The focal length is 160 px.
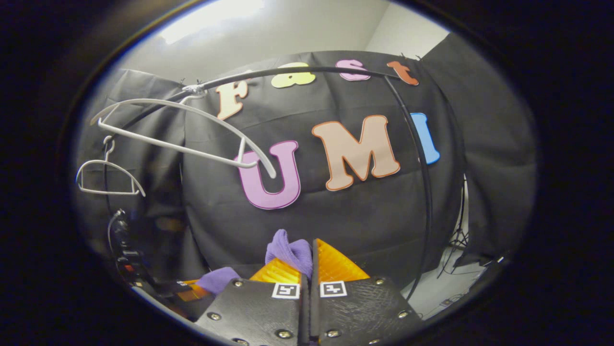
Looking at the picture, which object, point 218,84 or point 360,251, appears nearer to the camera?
point 218,84

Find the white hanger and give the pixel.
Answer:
(192, 127)

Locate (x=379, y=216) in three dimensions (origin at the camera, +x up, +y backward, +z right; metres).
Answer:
(-0.192, -0.594, 0.309)

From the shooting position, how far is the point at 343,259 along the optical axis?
9.9 cm

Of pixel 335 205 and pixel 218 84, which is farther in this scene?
pixel 335 205

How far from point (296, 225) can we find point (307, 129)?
1.478 feet

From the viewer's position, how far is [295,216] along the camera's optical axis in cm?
61.2

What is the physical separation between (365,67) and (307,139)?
2.167 feet

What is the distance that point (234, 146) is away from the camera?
0.622 metres

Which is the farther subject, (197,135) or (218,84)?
(197,135)

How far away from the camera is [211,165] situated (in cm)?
61.2

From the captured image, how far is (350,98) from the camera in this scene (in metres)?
0.614

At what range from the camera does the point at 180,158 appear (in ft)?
1.927

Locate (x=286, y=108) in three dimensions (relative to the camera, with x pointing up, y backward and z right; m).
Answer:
(0.344, -0.619, -0.095)

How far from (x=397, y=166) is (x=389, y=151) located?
8.4 cm

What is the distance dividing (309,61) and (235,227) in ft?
3.536

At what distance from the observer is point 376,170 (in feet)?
1.950

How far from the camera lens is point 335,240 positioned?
1.940 ft
